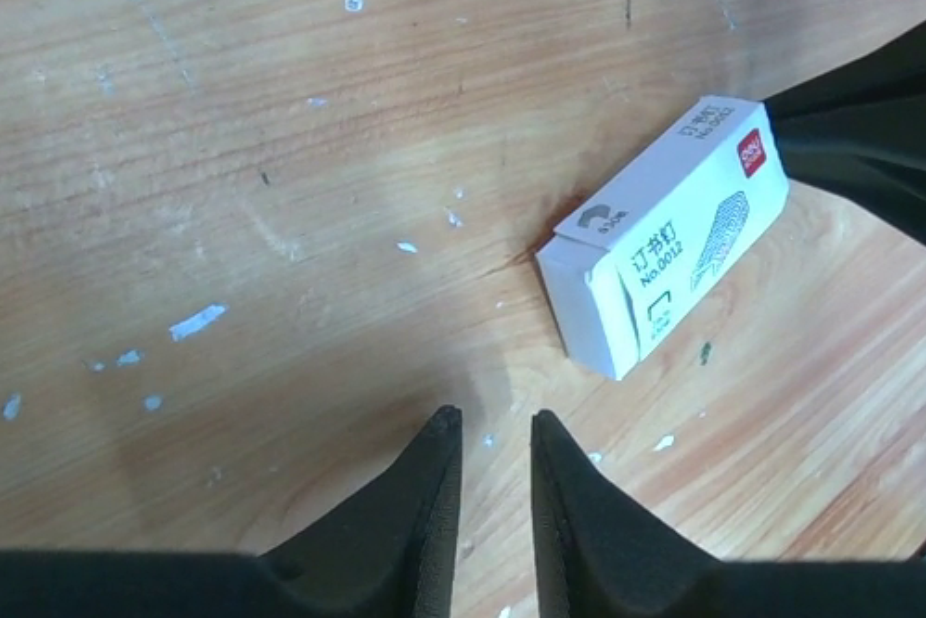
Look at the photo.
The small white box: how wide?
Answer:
Approximately 32 mm
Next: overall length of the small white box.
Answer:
Approximately 65 mm
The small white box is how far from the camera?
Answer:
Approximately 152 mm
